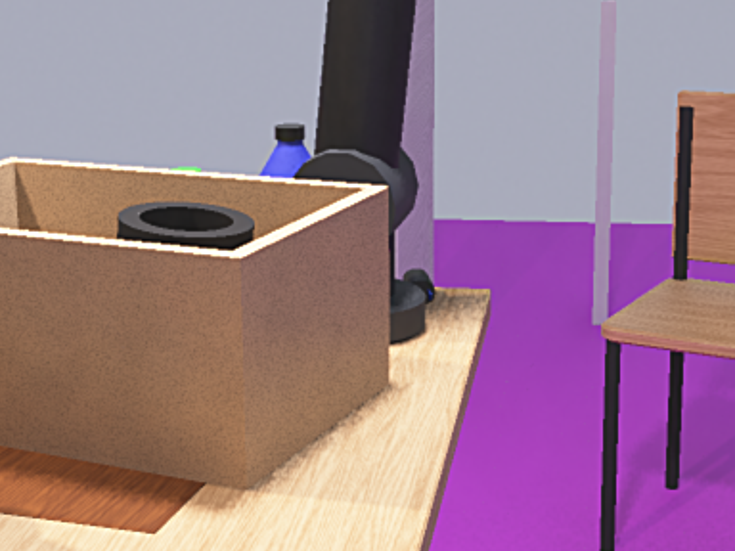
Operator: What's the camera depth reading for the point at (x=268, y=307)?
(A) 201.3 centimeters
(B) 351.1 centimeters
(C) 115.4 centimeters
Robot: C
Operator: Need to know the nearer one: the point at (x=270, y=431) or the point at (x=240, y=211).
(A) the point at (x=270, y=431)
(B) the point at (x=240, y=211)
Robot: A
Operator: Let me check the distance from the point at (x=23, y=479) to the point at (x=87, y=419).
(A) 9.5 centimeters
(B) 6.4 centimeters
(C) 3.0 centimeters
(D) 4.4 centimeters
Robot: B
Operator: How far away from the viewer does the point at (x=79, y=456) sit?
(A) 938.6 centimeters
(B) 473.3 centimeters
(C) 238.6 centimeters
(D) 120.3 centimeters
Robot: D
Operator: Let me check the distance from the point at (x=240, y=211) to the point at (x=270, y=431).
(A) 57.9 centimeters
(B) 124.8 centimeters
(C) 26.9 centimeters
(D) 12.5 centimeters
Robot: C
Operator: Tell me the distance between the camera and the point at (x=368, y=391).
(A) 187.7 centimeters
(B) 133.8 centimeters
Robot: B
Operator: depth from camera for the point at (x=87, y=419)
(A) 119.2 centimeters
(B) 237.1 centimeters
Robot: A
